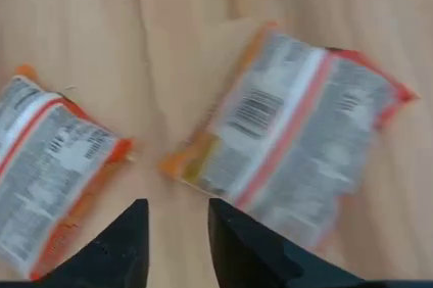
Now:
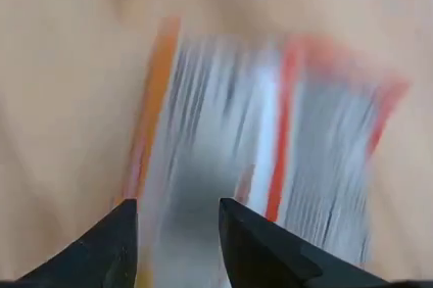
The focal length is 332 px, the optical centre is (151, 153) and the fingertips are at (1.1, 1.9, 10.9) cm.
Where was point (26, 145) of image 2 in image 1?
[159, 84]
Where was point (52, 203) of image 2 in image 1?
[165, 121]
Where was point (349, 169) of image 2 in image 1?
[354, 122]
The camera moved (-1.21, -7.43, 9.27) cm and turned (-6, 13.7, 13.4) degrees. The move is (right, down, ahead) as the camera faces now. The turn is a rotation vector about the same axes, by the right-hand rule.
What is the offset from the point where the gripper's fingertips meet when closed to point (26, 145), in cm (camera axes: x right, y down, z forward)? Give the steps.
In image 1: (159, 84)
Lens distortion: small
Without the rotation = (159, 84) rotated by (6, -13.7, -13.4) degrees = (57, 54)
Parallax in y = 54 - 145 = -91 px
Pixels from centre = 54 - 153 = -99 px
Depth = (focal length × move down - pixels from centre × move ahead) / parallax = (332 × (-7.43) - (-99) × 9.27) / (-91) = (-2466.76 - (-917.73)) / (-91) = -1549.03 / (-91) = 17.0 cm
Right of the camera = (x - centre x) × depth / focal length = (26 - 151) × 17.0 / 332 = -6.4 cm
Down from the camera = (y - centre y) × depth / focal length = (145 - 153) × 17.0 / 332 = -0.4 cm
From the fingertips = (right, down, depth) - fingertips = (-6.4, -0.4, 17.0) - (1.1, 1.9, 10.9) = (-7.5, -2.3, 6.1) cm
Is that point where the fingertips would close? no
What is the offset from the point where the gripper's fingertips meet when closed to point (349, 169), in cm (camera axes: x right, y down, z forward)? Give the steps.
In image 1: (354, 122)
Lens distortion: small
Without the rotation = (354, 122) rotated by (6, -13.7, -13.4) degrees = (246, 58)
Parallax in y = 58 - 169 = -111 px
Pixels from centre = 58 - 153 = -95 px
Depth = (focal length × move down - pixels from centre × move ahead) / parallax = (332 × (-7.43) - (-95) × 9.27) / (-111) = (-2466.76 - (-880.65)) / (-111) = -1586.11 / (-111) = 14.3 cm
Right of the camera = (x - centre x) × depth / focal length = (349 - 151) × 14.3 / 332 = 8.5 cm
Down from the camera = (y - centre y) × depth / focal length = (169 - 153) × 14.3 / 332 = 0.7 cm
From the fingertips = (right, down, depth) - fingertips = (8.5, 0.7, 14.3) - (1.1, 1.9, 10.9) = (7.4, -1.2, 3.4) cm
Is that point where the fingertips would close? no
